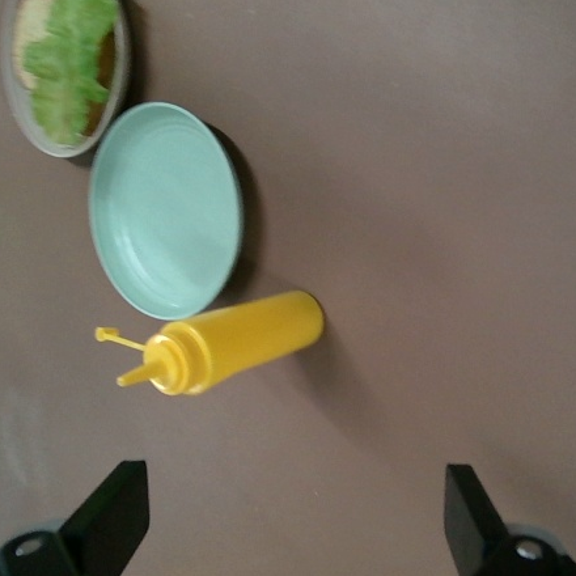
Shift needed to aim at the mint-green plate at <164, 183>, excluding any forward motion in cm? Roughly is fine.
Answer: Move the gripper 15 centimeters to the left and 12 centimeters up.
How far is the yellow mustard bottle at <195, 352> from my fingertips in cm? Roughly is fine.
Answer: I'd put it at 16 centimeters.
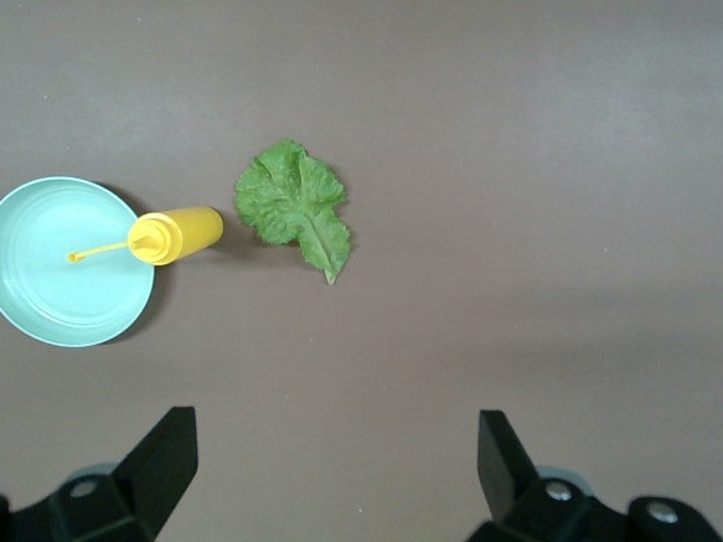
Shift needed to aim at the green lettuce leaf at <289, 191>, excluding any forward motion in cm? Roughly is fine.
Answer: Move the gripper 8 centimeters to the left and 8 centimeters up.
